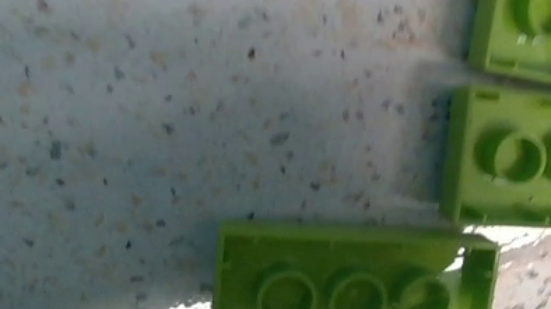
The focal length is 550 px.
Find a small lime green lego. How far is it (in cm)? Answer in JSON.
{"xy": [311, 297], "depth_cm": 11.7}
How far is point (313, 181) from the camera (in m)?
0.128
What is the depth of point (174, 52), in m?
0.117
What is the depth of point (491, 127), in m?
0.128
